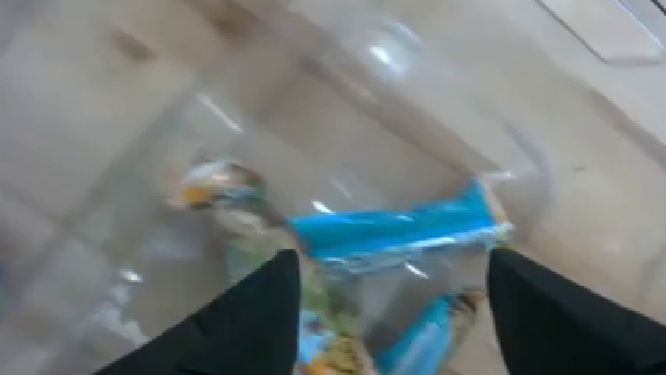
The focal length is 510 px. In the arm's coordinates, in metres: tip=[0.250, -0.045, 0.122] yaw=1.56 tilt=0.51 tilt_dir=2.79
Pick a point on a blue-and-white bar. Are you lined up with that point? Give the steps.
Blue-and-white bar: at (399, 231)
Where the gripper would land: (336, 261)
Gap right in the picture ≈ 0.028 m
Gap up in the picture ≈ 0.013 m
Picture right, in the arm's axes = (cos(yaw), sin(yaw)) = (cos(1.56), sin(1.56)) = (0.011, 1.000)
Picture up, in the arm's axes = (-sin(yaw), cos(yaw)) = (-1.000, 0.011)
Move = gap right * picture right + gap up * picture up = 0.028 * (0.011, 1.000) + 0.013 * (-1.000, 0.011) = (-0.013, 0.028) m
New position = tip + move = (0.250, -0.045) + (-0.013, 0.028) = (0.237, -0.017) m
Length of the move = sqrt((-0.013)^2 + 0.028^2) = 0.031 m
Lined up (within 0.02 m)? 0.031 >= 0.02, so no
